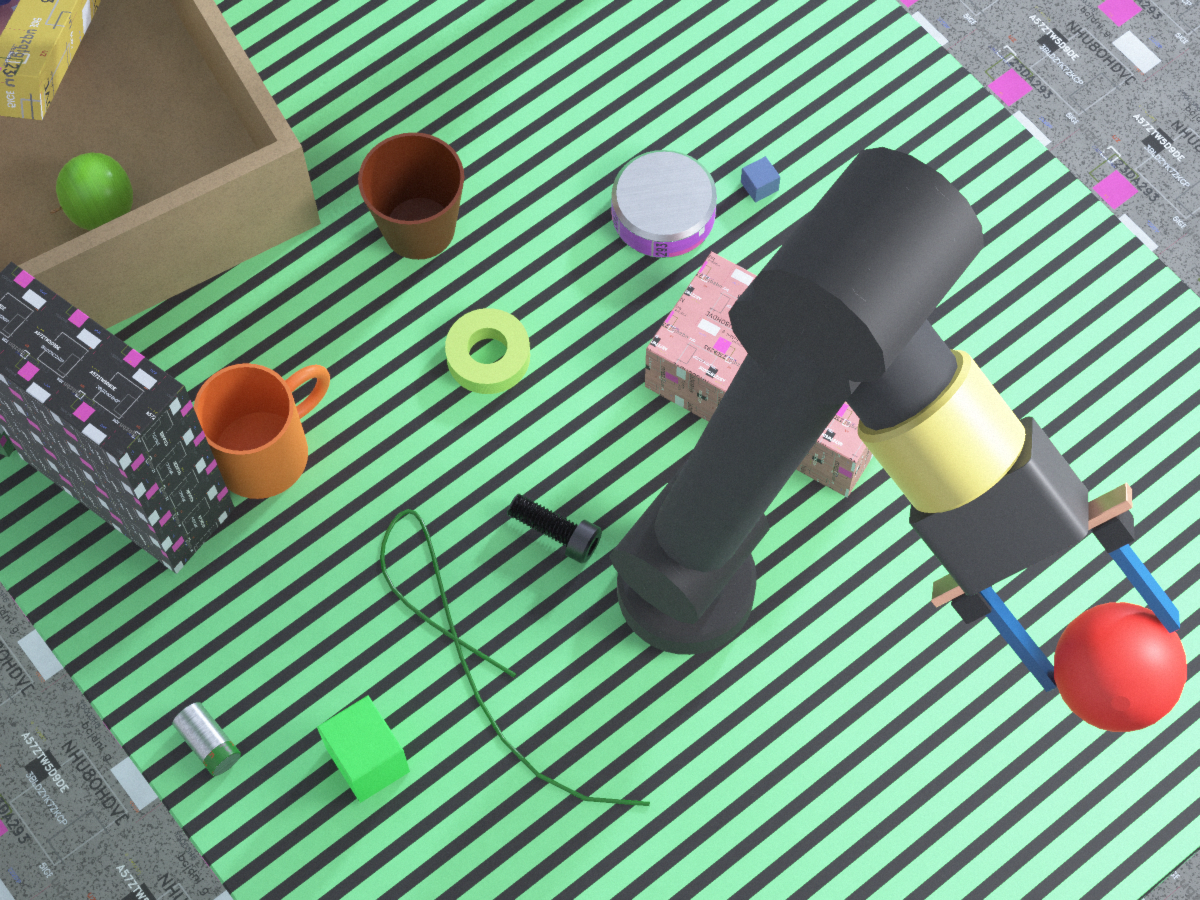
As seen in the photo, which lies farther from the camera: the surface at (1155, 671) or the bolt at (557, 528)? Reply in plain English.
For the surface at (1155, 671) versus the bolt at (557, 528), the deeper object is the bolt at (557, 528).
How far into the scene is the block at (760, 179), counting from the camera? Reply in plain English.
The z-distance from the camera to the block at (760, 179) is 182 cm.
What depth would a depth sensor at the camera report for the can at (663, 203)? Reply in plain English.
In this image, the depth of the can at (663, 203) is roughly 180 cm.
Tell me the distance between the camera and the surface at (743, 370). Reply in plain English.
The range from the camera to the surface at (743, 370) is 127 cm.
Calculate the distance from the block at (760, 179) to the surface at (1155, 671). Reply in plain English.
The Euclidean distance from the block at (760, 179) to the surface at (1155, 671) measures 69 cm.
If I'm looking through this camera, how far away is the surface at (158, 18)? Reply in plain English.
In this image, the depth of the surface at (158, 18) is roughly 191 cm.
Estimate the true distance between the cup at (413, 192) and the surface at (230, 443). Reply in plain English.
A straight line from the cup at (413, 192) to the surface at (230, 443) would be 26 cm long.
